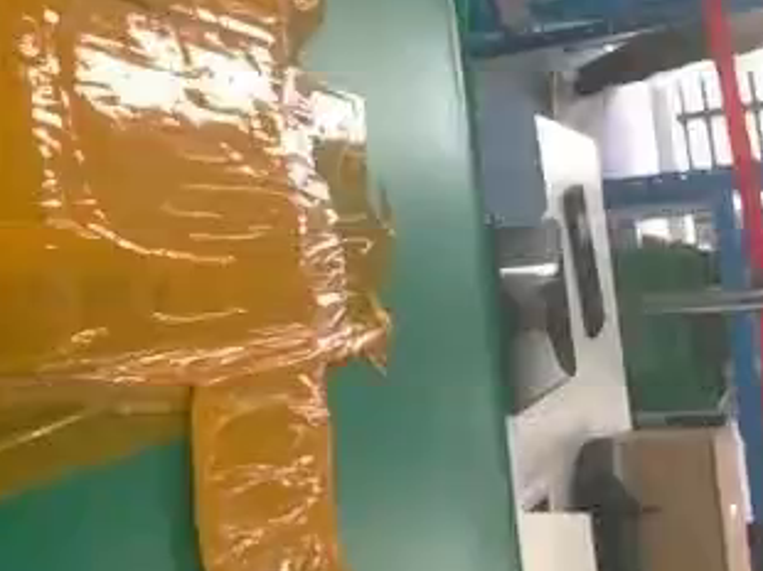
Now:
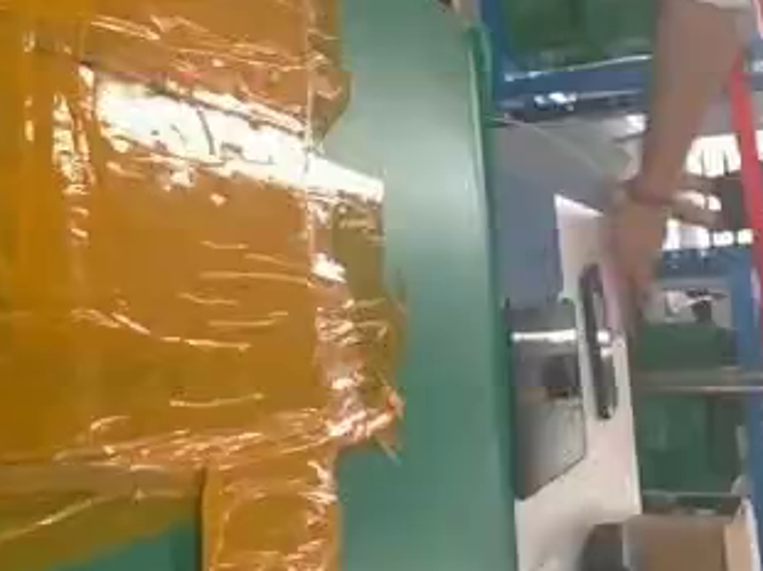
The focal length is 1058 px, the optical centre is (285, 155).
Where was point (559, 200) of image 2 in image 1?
[540, 120]
